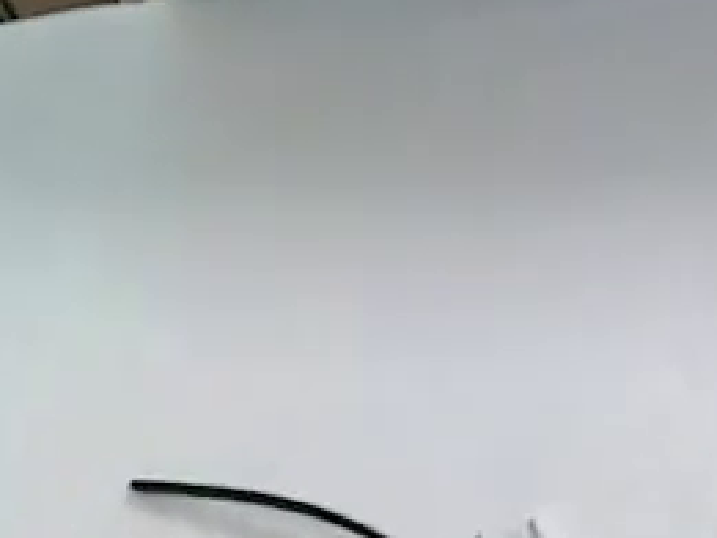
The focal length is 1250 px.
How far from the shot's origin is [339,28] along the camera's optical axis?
1.145 ft

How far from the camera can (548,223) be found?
299 mm

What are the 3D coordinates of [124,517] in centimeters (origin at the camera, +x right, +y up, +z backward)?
(-5.2, -5.5, -27.5)

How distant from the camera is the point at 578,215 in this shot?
11.77 inches

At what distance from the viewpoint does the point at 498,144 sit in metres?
0.315

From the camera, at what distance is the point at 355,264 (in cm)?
30.2

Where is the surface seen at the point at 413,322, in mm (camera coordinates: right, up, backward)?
(13, -12, -290)

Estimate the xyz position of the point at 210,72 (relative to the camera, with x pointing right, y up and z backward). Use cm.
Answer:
(-4.0, 5.3, -34.6)

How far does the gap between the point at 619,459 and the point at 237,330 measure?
9.5cm

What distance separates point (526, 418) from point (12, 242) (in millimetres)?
141

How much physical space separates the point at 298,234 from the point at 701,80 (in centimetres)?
10.9

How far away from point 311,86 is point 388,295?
0.233 ft

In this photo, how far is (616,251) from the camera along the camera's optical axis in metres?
0.292

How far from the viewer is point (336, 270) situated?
0.301 metres

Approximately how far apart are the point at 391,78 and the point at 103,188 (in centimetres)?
8.1

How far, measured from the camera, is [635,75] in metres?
0.322

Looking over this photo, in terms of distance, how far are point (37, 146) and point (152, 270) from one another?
56mm

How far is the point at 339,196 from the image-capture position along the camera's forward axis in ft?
1.030
